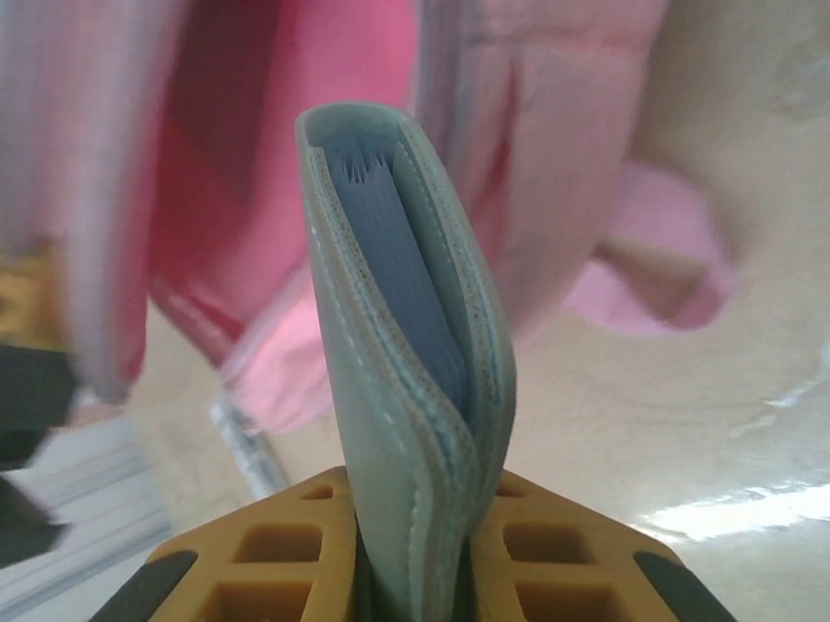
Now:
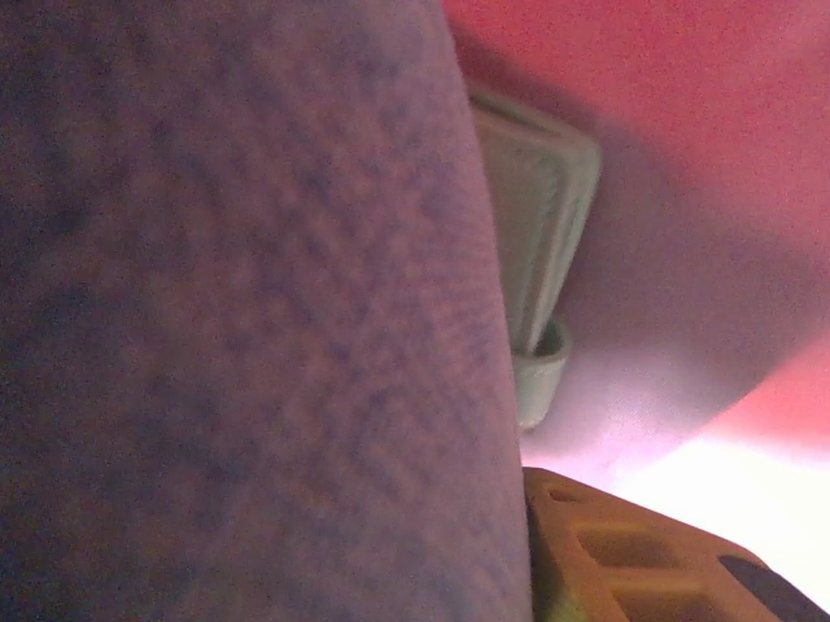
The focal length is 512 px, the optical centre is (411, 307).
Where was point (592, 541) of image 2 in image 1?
on the gripper
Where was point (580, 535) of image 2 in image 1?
on the gripper
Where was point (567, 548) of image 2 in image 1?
on the gripper
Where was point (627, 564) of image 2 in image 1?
on the gripper
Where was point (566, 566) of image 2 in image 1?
on the gripper
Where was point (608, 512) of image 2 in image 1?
on the gripper
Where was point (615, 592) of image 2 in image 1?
on the gripper
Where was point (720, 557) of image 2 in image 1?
on the gripper
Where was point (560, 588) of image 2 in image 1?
on the gripper
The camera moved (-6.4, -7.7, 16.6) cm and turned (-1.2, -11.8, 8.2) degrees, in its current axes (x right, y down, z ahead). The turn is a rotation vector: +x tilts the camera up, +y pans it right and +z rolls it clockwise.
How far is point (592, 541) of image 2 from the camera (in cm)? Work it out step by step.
Match in image 1: it moves with the camera, so can't triangulate
Estimated depth ~ 7.2 cm
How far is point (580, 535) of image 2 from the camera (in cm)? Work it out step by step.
Match in image 1: it moves with the camera, so can't triangulate
Estimated depth ~ 7.0 cm
